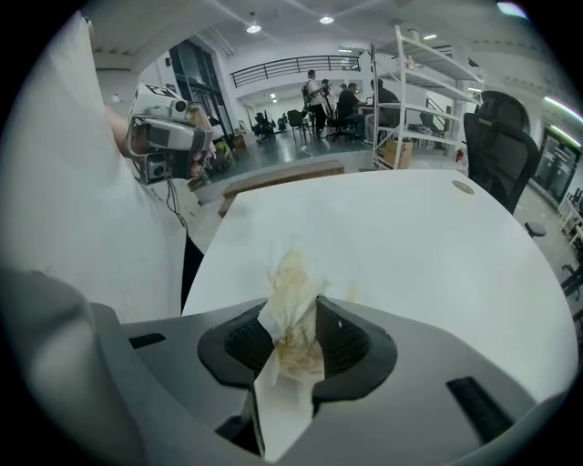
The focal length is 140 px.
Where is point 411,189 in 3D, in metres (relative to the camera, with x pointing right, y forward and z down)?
(0.202, 0.200, -0.076)

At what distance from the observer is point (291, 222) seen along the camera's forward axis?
0.192 m

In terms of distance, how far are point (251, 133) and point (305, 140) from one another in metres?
2.765

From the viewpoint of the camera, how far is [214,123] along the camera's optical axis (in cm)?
229.9

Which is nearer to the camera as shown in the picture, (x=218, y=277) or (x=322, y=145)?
(x=218, y=277)

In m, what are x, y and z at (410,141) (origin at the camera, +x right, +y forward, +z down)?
(1.446, 1.284, -1.171)

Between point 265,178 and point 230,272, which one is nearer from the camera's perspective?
point 230,272

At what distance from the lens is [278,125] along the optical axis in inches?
160.75

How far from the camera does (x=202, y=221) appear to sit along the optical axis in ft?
5.926

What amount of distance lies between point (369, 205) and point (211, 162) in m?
3.017

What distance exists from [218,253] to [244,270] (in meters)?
0.061

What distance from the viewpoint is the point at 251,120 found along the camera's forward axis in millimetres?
4253

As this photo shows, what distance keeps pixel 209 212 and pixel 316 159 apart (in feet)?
6.176

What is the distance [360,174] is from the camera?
26.2 cm

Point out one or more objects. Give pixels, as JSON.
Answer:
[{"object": "crumpled tissue", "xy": [290, 289]}]

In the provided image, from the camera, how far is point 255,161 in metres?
2.392

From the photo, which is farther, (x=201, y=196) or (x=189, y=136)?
(x=201, y=196)

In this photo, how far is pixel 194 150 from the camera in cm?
13.2
